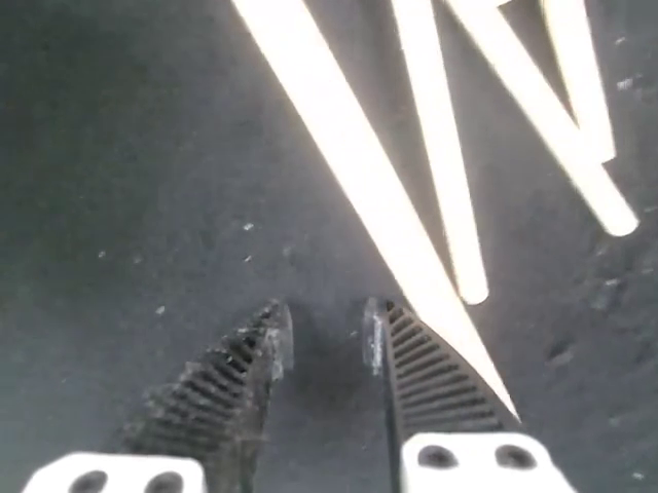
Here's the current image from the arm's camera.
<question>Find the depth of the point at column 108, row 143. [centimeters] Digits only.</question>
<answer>10.4</answer>
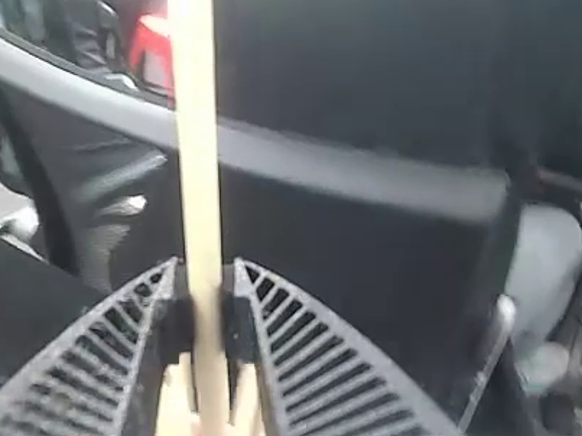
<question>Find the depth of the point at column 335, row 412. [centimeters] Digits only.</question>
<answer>9.2</answer>
